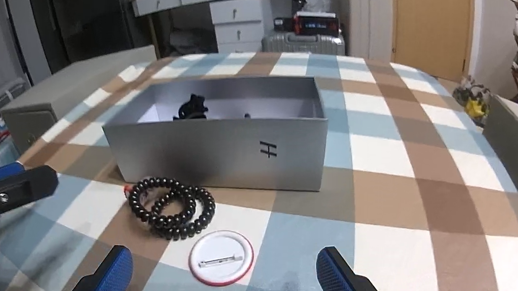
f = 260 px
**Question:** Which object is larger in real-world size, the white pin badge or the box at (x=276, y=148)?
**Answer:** The box.

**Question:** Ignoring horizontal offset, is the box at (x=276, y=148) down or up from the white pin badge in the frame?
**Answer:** Up.

